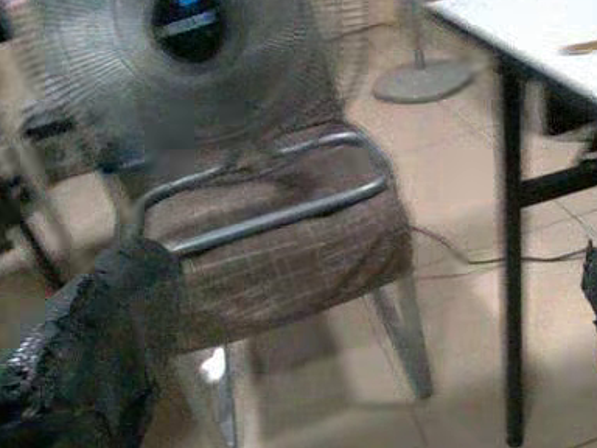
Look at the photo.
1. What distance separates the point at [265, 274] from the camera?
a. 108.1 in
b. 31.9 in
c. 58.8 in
b
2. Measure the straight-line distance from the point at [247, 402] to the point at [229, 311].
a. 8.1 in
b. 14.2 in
b
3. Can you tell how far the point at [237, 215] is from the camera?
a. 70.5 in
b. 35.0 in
b
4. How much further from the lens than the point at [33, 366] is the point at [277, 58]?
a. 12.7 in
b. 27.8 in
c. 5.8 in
b
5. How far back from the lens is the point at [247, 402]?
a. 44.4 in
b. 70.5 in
a
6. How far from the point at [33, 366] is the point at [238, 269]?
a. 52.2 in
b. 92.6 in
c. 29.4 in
c
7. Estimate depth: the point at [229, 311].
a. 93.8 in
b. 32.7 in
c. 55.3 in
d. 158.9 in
b
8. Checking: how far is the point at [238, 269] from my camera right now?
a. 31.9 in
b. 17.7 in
a
